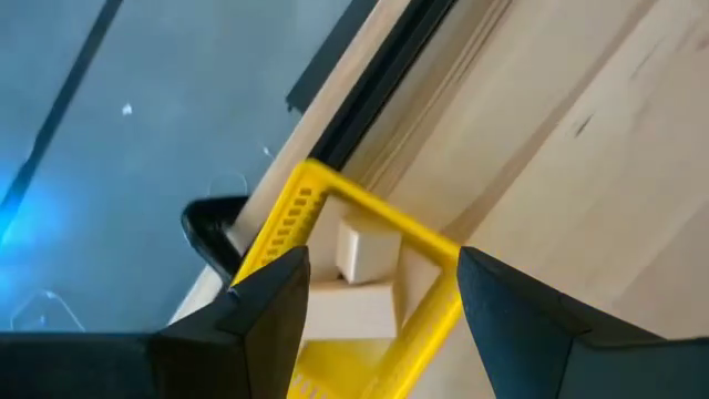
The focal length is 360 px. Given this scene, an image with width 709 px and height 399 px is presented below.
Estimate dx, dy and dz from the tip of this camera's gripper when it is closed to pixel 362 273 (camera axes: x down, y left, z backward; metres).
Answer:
(0.022, 0.007, -0.100)

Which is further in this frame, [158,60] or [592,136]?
[158,60]

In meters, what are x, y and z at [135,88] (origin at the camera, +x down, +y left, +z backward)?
(-0.414, 0.799, -1.281)

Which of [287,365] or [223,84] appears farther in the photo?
[223,84]

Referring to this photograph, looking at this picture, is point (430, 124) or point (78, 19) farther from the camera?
point (78, 19)

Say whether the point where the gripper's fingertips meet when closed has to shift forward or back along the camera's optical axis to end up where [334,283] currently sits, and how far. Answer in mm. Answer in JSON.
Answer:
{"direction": "forward", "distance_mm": 108}

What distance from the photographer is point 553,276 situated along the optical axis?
0.22 meters

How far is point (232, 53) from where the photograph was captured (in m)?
1.18

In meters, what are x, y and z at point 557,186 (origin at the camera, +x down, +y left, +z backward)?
(-0.010, -0.123, -0.219)

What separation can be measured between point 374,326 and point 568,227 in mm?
132

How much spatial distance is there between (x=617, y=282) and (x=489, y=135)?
4.59 inches

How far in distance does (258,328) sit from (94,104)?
1.64m

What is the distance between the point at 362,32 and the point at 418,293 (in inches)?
6.93

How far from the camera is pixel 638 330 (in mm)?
62

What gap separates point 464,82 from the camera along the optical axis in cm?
22.9

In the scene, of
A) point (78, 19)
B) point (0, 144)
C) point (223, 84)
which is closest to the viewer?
point (223, 84)

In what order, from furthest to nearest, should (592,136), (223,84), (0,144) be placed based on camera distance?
(0,144) > (223,84) > (592,136)

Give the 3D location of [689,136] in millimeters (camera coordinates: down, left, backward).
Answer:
(-37, -188, -201)

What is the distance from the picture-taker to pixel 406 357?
211mm

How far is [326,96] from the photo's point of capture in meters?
0.25

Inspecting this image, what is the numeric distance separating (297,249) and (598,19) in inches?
8.97

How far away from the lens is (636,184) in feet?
0.68

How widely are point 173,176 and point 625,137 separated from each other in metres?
1.31

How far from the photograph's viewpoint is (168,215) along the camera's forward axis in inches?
49.60

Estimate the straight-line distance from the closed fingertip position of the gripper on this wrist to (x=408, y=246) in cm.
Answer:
12.0

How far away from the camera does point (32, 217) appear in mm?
1431

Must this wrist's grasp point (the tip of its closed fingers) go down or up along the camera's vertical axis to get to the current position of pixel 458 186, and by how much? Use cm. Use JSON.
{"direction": "up", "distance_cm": 3.0}
